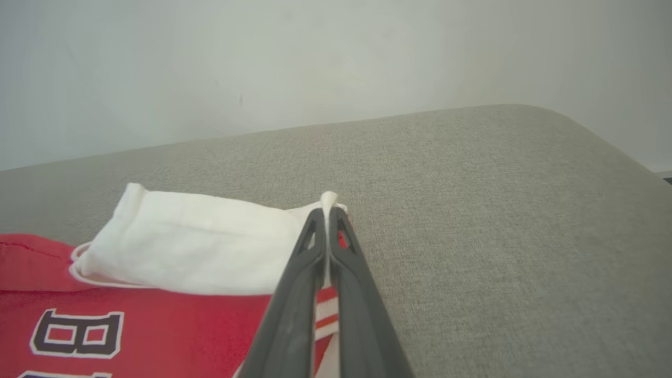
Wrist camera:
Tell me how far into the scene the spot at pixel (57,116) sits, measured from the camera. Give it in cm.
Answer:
47.8 centimetres
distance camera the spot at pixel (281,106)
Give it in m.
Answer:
0.471 metres
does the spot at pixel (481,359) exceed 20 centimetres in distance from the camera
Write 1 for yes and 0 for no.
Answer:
0
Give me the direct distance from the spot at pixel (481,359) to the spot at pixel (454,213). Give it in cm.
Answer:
10.2 centimetres
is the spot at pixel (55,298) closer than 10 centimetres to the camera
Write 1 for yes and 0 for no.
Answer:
0
